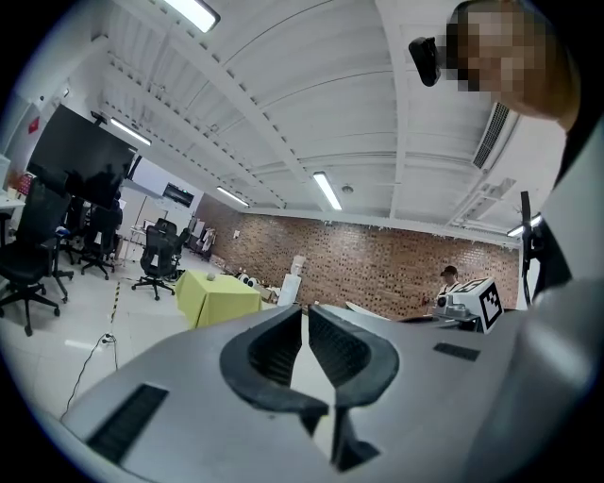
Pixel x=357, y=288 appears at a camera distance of 2.87 meters.
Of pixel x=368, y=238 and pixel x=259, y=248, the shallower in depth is pixel x=368, y=238.
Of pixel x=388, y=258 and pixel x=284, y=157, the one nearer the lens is pixel x=284, y=157.
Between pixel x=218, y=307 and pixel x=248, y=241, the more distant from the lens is pixel x=248, y=241.
